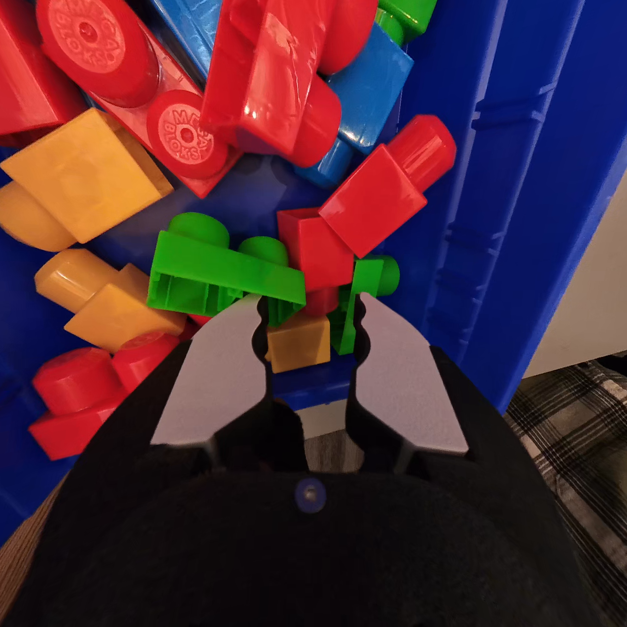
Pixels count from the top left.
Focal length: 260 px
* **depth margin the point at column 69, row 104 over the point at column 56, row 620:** 0.058 meters
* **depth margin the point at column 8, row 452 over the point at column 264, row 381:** 0.023 meters
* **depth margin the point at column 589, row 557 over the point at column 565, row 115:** 0.202 meters
